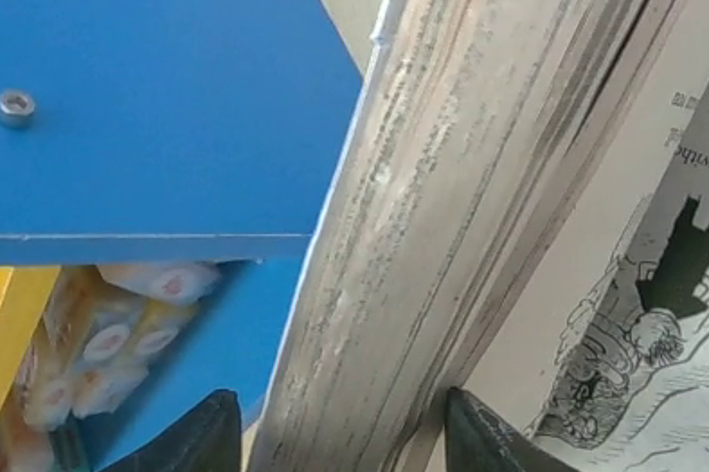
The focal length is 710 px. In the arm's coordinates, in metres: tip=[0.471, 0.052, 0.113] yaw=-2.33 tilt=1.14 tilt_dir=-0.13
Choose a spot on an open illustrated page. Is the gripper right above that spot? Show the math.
Open illustrated page: at (695, 290)
Where the gripper would land: (594, 371)
Gap right in the image ≈ 0.029 m
Gap up in the image ≈ 0.023 m
Image right, in the arm's axes = (cos(yaw), sin(yaw)) = (cos(-2.33), sin(-2.33)) = (-0.688, -0.725)
Image up, in the arm's axes = (-sin(yaw), cos(yaw)) = (0.725, -0.688)
Move = gap right × image right + gap up × image up = 0.029 × (-0.688, -0.725) + 0.023 × (0.725, -0.688) = (-0.003, -0.037) m
Goal = tip + move = (0.471, 0.052) + (-0.003, -0.037) = (0.468, 0.015) m
Distance to move = √((-0.003)² + (-0.037)²) = 0.037 m
Lined up (within 0.02 m)? 0.037 ≥ 0.02, so no
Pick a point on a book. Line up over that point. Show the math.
Book: at (479, 182)
Where the gripper would land: (594, 371)
Gap right in the image ≈ 0.037 m, ignoring height (the point only appears left of the landing spot because of the viewpoint)
Gap up in the image ≈ 0.042 m
Image right, in the arm's axes = (cos(yaw), sin(yaw)) = (cos(-2.33), sin(-2.33)) = (-0.688, -0.725)
Image up, in the arm's axes = (-sin(yaw), cos(yaw)) = (0.725, -0.688)
Move = gap right × image right + gap up × image up = 0.037 × (-0.688, -0.725) + 0.042 × (0.725, -0.688) = (0.005, -0.056) m
Goal = tip + move = (0.471, 0.052) + (0.005, -0.056) = (0.476, -0.004) m
Distance to move = √(0.005² + (-0.056)²) = 0.056 m
Lined up already (within 0.02 m)? 0.056 ≥ 0.02, so no
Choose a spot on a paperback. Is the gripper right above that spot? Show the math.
Paperback: at (479, 146)
Where the gripper would land: (594, 371)
Gap right in the image ≈ 0.040 m, ignoring height (the point only appears left of the landing spot because of the viewpoint)
Gap up in the image ≈ 0.048 m
Image right, in the arm's axes = (cos(yaw), sin(yaw)) = (cos(-2.33), sin(-2.33)) = (-0.688, -0.725)
Image up, in the arm's axes = (-sin(yaw), cos(yaw)) = (0.725, -0.688)
Move = gap right × image right + gap up × image up = 0.040 × (-0.688, -0.725) + 0.048 × (0.725, -0.688) = (0.007, -0.062) m
Goal = tip + move = (0.471, 0.052) + (0.007, -0.062) = (0.478, -0.010) m
Distance to move = √(0.007² + (-0.062)²) = 0.062 m
Lined up (within 0.02 m)? 0.062 ≥ 0.02, so no
